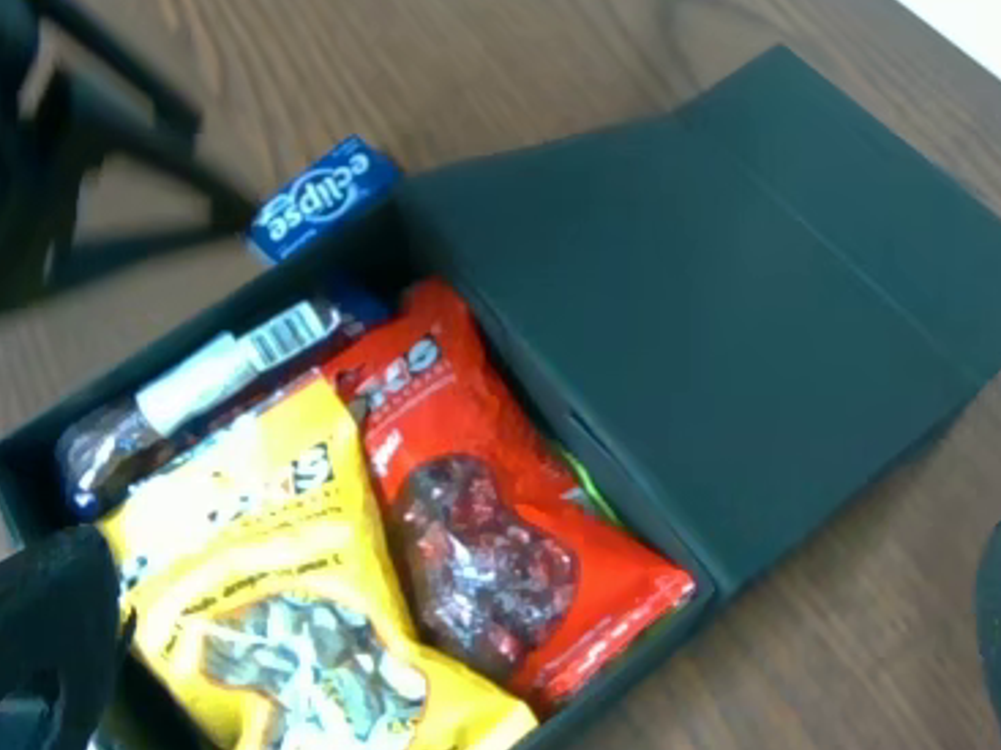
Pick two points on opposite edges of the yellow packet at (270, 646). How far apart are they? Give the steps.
Actual span ≈ 8.2 cm
Endpoints: (180, 702), (394, 572)
Apparent span = √((394 − 180)² + (702 − 572)²) = 250 px
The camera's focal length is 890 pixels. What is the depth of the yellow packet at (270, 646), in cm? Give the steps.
Depth = focal length × actual span ÷ apparent span = 890 × 8.2 ÷ 250 = 29.2 cm
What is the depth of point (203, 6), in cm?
53.4
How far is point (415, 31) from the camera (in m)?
0.51
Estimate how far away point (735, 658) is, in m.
0.34
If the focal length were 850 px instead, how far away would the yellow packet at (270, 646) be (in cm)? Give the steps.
Depth = focal length × actual span ÷ apparent span = 850 × 8.2 ÷ 250 = 27.9 cm
